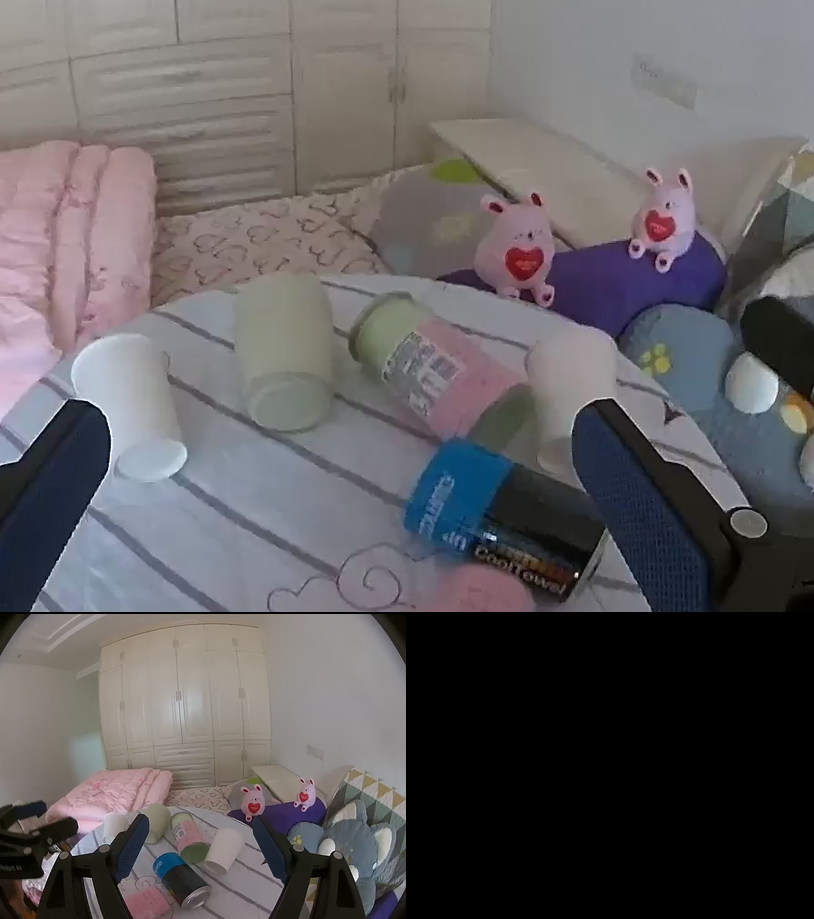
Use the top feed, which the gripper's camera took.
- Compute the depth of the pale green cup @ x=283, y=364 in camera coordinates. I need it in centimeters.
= 36.7
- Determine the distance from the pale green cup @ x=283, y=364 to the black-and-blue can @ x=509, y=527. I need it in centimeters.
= 18.2
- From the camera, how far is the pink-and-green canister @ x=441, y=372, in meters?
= 0.355
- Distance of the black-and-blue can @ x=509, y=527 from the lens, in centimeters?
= 25.3
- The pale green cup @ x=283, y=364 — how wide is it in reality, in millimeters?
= 73
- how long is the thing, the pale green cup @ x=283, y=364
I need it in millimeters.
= 122
